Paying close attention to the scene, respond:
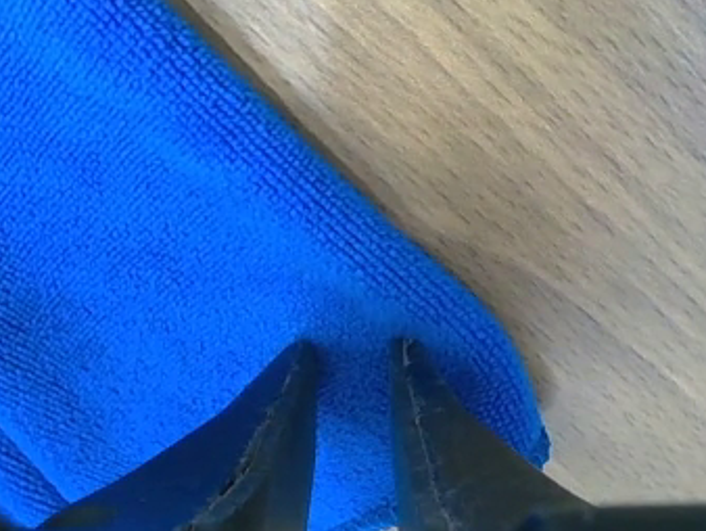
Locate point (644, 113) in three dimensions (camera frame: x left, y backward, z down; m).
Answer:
(-0.042, -0.118, -0.022)

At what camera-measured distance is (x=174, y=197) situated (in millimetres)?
135

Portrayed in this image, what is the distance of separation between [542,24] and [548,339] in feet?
0.186

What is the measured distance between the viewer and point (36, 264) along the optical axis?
0.149 m

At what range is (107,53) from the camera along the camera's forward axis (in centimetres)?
12.1

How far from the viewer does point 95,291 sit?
15.1cm

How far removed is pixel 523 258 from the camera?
0.446 ft

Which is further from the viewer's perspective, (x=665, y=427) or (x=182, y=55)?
(x=665, y=427)

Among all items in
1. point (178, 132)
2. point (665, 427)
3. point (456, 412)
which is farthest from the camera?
point (665, 427)

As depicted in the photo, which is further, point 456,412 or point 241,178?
point 241,178

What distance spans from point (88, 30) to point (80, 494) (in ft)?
0.357

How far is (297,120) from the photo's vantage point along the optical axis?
0.424 feet

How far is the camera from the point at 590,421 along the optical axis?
154 mm

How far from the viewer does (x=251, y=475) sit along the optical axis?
87mm

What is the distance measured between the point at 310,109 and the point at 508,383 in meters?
0.059

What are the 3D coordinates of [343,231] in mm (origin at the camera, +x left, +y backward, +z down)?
(1, -133, -6)

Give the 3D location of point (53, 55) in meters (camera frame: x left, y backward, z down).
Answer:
(0.044, -0.123, -0.031)

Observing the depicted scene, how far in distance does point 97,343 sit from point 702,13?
0.119 m

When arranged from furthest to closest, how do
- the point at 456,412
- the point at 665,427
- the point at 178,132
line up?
the point at 665,427
the point at 178,132
the point at 456,412

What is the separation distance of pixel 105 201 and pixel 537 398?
8.4 cm

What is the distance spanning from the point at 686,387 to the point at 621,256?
3.1cm

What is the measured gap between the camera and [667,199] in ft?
0.409
